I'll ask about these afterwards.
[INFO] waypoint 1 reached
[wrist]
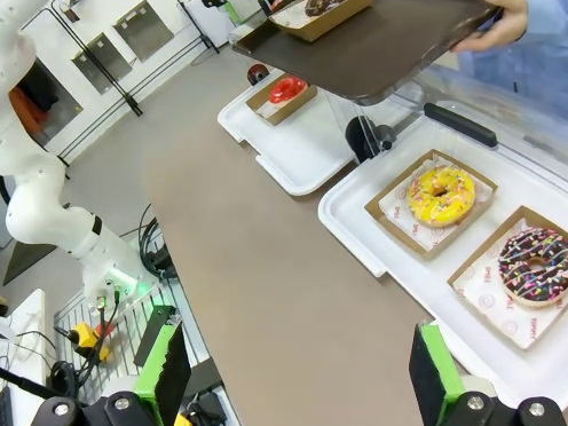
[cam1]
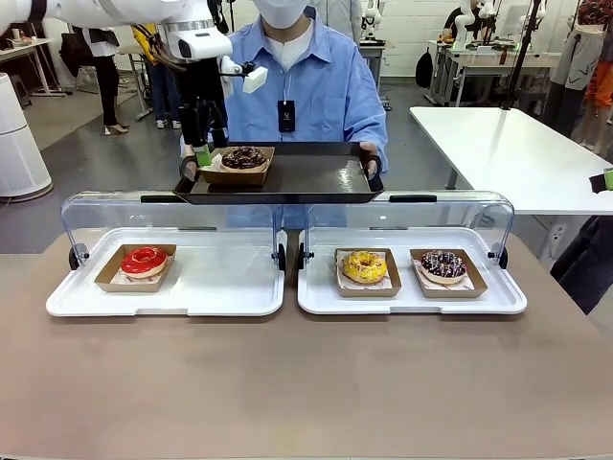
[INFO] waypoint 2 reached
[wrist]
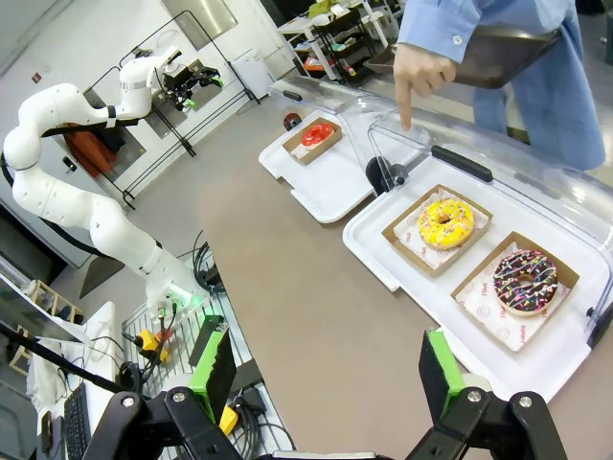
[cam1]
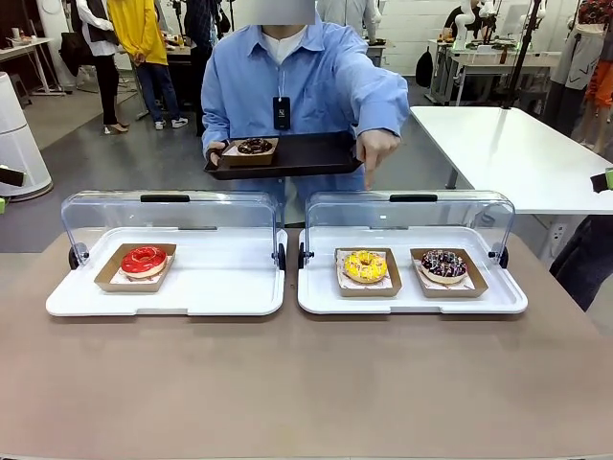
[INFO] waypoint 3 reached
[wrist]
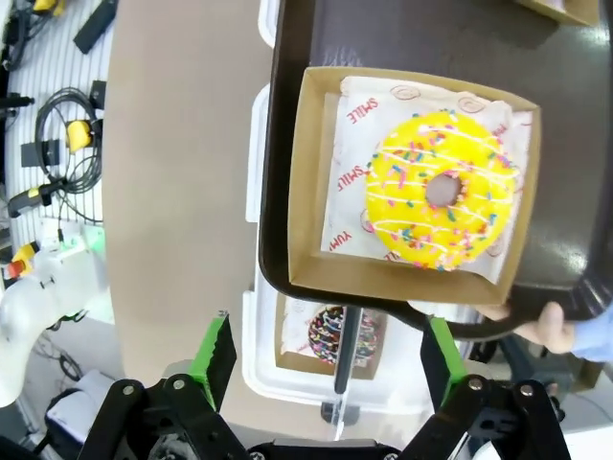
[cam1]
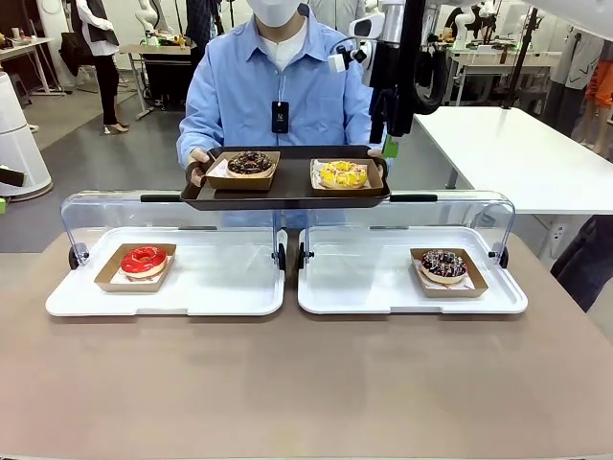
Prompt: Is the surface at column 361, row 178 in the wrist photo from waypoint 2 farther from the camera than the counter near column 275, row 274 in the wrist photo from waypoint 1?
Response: Yes

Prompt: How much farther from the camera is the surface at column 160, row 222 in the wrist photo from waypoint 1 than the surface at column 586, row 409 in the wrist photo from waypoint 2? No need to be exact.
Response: 588 mm

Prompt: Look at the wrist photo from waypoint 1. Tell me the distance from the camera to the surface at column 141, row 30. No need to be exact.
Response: 3577 mm

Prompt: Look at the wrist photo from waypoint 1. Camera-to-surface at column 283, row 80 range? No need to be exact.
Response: 928 mm

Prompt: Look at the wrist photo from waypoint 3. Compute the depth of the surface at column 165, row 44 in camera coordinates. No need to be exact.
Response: 408 mm

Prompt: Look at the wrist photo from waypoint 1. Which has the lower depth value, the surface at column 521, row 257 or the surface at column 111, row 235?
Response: The surface at column 521, row 257

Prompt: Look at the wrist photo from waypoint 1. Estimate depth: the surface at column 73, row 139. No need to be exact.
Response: 3810 mm

